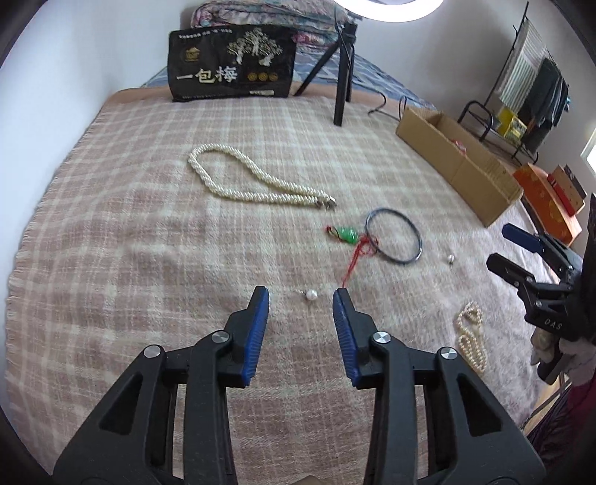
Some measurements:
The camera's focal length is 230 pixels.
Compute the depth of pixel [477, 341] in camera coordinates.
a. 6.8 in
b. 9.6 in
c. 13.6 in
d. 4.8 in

a

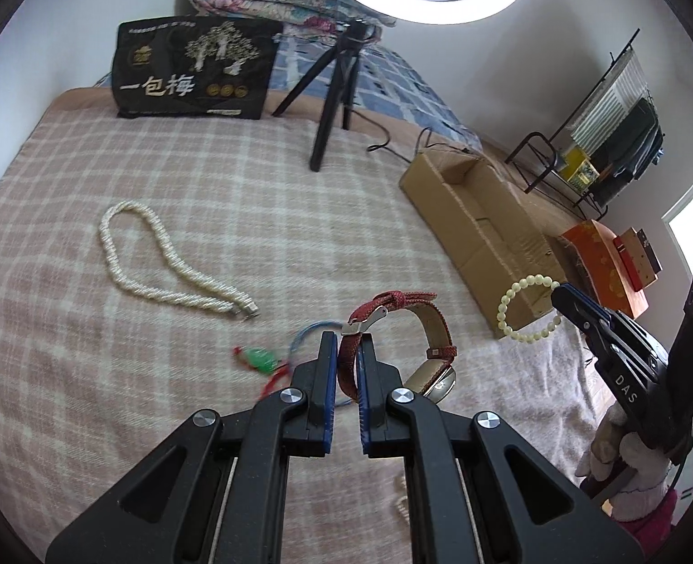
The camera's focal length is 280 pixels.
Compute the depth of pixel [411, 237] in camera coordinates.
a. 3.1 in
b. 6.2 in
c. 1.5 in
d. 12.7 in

d

